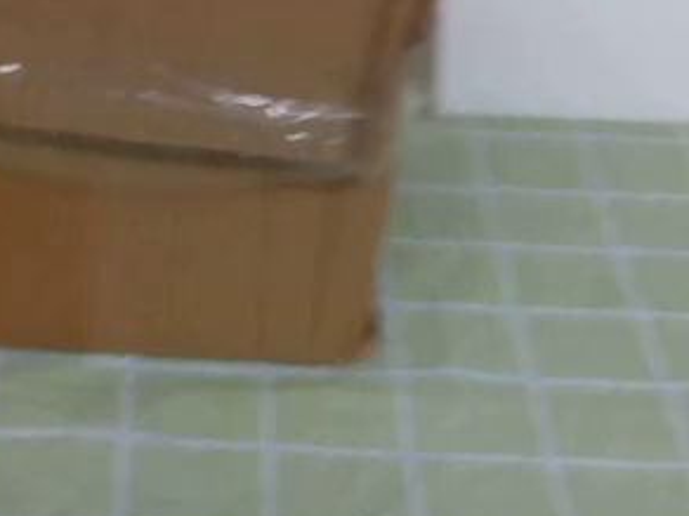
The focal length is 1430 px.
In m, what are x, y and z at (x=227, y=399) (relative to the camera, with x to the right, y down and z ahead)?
(-0.042, 0.051, 0.507)

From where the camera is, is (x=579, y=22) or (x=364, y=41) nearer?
(x=364, y=41)

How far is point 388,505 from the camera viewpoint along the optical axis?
47.6cm

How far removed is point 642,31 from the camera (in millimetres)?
668

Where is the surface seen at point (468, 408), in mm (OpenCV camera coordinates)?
(45, 55, 518)

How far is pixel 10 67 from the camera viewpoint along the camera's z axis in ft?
1.396

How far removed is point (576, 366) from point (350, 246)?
0.369ft

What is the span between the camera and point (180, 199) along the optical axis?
0.468 meters

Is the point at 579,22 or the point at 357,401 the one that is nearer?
the point at 357,401

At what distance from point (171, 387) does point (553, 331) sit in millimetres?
152

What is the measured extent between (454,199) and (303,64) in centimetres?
20.8

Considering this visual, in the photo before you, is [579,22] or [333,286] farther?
[579,22]

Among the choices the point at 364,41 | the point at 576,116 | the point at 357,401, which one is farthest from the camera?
the point at 576,116

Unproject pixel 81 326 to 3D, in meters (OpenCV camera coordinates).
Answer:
(-0.094, 0.024, 0.506)

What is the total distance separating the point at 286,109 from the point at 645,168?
0.879ft

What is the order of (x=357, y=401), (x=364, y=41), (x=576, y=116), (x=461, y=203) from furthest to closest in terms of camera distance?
1. (x=576, y=116)
2. (x=461, y=203)
3. (x=357, y=401)
4. (x=364, y=41)

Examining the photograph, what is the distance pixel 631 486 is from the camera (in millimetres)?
496

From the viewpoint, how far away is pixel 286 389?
51.5 centimetres

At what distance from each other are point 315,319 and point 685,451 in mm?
138

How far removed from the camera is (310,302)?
50.3cm

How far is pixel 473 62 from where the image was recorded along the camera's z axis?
672 millimetres

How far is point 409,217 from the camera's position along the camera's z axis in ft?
2.002

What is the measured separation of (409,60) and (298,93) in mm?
34
